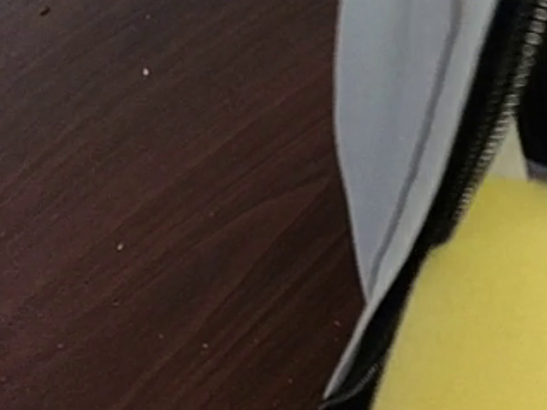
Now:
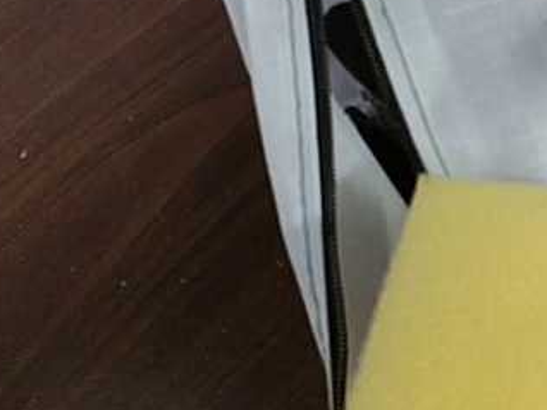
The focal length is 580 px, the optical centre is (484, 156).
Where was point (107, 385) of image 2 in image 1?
out of view
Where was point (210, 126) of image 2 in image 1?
[278, 217]
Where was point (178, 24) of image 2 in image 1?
[248, 140]
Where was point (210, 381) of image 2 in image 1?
out of view
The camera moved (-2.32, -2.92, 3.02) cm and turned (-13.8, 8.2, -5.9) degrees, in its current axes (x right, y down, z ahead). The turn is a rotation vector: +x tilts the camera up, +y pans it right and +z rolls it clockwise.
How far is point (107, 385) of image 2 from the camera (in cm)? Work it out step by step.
Same point in image 1: out of view, so can't triangulate
Depth ≈ 15.3 cm
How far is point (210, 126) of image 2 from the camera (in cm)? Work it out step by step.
Same point in image 1: (278, 217)
Lens distortion: too large to triangulate
Depth ≈ 19.0 cm
